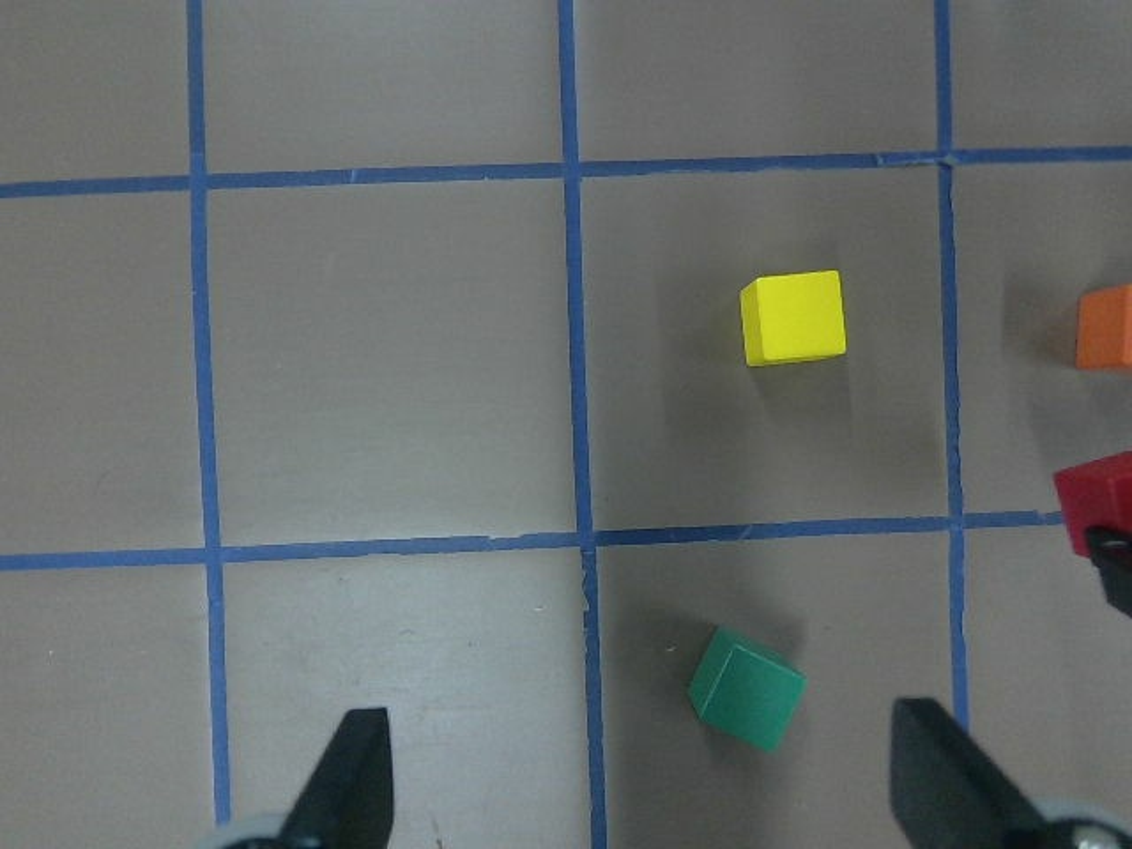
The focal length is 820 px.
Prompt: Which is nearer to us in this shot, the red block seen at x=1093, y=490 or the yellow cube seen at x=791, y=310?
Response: red block

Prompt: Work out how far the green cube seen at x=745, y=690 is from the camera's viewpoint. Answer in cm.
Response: 48.0

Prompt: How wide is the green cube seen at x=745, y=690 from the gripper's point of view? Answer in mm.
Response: 59

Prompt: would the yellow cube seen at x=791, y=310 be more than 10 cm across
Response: no

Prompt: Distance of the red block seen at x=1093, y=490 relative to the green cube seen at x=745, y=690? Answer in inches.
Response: 8.4

